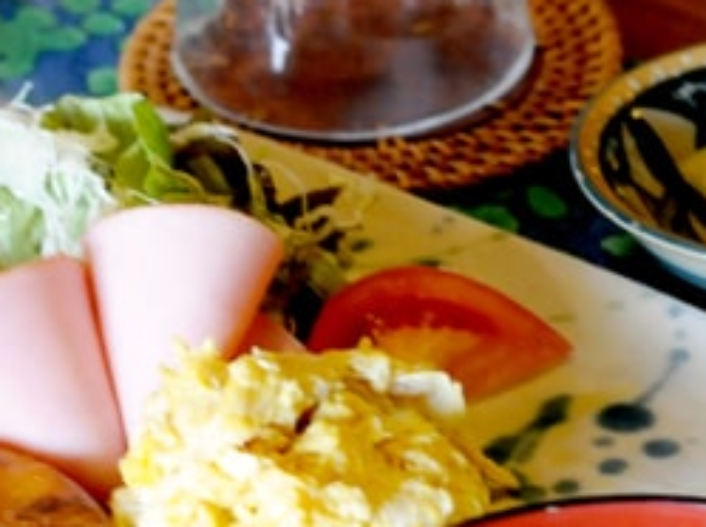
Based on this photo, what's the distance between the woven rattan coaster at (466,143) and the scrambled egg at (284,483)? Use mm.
~161 mm.

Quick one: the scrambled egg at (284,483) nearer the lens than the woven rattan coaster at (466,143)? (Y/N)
Y.

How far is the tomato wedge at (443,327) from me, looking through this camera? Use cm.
~61.1 cm.

